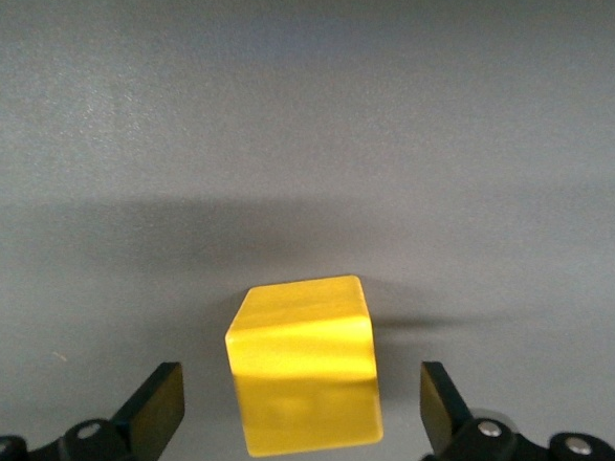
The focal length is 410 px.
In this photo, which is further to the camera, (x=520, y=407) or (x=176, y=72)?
(x=520, y=407)

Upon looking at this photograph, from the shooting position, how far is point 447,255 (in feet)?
0.58

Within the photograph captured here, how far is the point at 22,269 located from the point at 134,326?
0.181 ft

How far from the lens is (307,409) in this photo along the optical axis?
0.14m

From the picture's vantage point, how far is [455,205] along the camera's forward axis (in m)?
0.17

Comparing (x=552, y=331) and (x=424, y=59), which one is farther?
(x=552, y=331)

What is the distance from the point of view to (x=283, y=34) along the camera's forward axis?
16.3 centimetres

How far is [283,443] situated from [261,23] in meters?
0.16

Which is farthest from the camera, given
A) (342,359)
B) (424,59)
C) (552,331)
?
(552,331)

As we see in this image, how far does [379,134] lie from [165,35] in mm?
96

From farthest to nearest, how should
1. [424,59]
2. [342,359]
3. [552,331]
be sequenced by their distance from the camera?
1. [552,331]
2. [424,59]
3. [342,359]

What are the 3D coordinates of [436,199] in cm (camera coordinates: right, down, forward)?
(5.6, -1.3, 17.3)

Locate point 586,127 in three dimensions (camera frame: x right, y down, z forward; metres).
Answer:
(0.118, -0.044, 0.166)

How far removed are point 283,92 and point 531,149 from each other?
0.11 metres

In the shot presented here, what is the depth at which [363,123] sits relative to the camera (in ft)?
0.55

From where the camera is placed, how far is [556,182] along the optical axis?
0.561ft

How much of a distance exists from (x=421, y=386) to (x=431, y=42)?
0.439 feet

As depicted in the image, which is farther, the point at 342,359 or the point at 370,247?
the point at 370,247

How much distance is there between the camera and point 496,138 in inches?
6.62

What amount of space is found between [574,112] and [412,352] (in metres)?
0.13

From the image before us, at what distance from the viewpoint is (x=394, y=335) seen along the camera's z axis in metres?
0.19

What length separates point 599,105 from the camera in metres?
0.17

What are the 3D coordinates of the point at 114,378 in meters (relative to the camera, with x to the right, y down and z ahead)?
(-0.091, 0.070, 0.193)
